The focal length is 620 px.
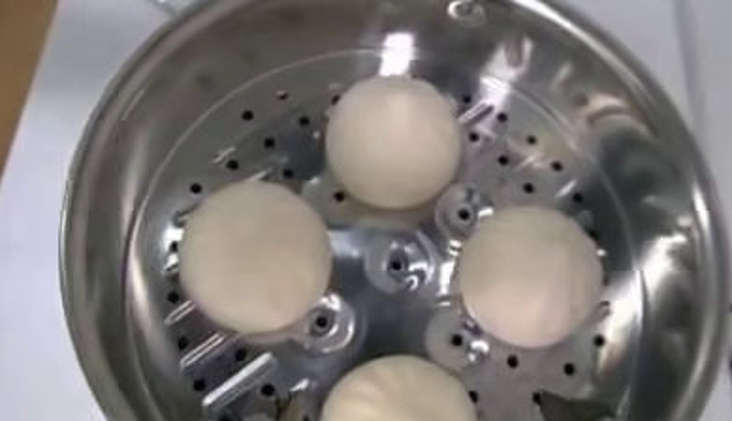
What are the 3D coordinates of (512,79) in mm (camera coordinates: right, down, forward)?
(91, -81, 385)

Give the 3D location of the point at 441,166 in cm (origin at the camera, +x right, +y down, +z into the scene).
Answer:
(4.2, -2.4, 33.9)

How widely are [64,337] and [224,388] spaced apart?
0.681 feet

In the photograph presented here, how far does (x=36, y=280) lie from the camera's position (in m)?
0.471

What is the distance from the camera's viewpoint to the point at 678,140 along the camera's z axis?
0.295 meters

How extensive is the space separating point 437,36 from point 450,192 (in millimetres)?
97

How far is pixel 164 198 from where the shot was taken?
1.126 feet

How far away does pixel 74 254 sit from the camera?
26.3 cm

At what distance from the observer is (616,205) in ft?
1.168

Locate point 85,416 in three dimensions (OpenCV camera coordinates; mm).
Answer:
(-197, 145, 431)

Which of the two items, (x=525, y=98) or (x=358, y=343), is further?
(x=525, y=98)

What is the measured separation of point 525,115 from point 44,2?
1464mm

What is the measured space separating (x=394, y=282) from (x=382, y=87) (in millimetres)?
107

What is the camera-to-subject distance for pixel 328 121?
36.3 cm

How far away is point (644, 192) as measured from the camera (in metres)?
0.327

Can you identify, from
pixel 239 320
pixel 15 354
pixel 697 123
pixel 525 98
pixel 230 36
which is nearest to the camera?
pixel 239 320

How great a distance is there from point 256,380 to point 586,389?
17.4 cm

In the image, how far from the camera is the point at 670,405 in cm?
25.6

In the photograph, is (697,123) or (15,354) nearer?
(15,354)

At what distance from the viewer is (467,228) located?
1.161 feet

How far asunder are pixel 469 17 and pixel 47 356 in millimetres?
371

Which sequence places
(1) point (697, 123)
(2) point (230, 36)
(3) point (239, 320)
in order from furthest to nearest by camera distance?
1. (1) point (697, 123)
2. (2) point (230, 36)
3. (3) point (239, 320)

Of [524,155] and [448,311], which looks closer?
[448,311]
